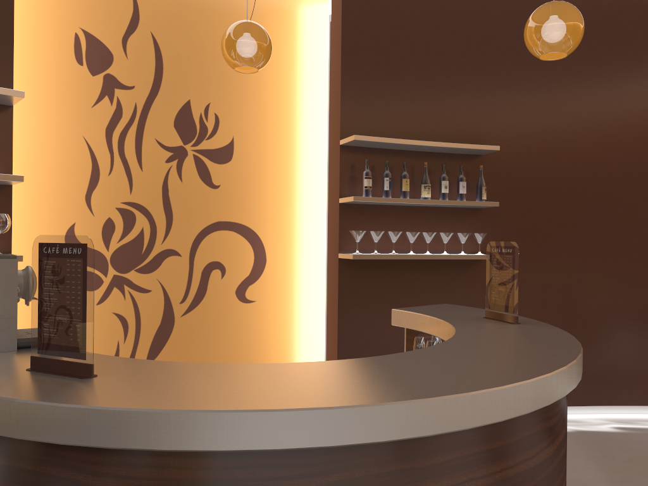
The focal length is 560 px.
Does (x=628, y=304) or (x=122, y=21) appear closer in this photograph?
(x=122, y=21)

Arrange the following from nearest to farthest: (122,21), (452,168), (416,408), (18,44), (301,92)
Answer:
(416,408) < (18,44) < (122,21) < (452,168) < (301,92)

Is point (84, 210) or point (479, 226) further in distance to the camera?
point (479, 226)

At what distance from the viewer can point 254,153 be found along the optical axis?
476cm

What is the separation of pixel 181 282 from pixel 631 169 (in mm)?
3949

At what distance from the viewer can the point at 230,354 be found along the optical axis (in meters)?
4.66

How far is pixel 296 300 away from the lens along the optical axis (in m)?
4.98

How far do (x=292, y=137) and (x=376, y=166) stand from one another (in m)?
0.93

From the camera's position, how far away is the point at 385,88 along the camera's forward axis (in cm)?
444

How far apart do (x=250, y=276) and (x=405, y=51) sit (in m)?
2.24

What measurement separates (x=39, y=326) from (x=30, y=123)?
8.84ft

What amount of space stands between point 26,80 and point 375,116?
2520 millimetres

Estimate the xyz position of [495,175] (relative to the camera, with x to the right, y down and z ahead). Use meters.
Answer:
(1.44, -0.57, 4.73)

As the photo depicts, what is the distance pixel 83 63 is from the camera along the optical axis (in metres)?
4.07

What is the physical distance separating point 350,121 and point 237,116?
0.99 meters

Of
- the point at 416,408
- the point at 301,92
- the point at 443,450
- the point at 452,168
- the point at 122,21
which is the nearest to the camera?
the point at 416,408

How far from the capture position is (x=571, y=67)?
483 centimetres

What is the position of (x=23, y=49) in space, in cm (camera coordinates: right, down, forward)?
(-207, -133, 387)

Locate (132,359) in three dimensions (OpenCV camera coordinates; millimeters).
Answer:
(-641, 391, 1880)

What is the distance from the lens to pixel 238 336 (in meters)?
4.70

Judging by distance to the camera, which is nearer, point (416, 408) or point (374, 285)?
point (416, 408)

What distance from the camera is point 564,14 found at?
2834 millimetres

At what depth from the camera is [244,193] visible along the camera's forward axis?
15.5 ft
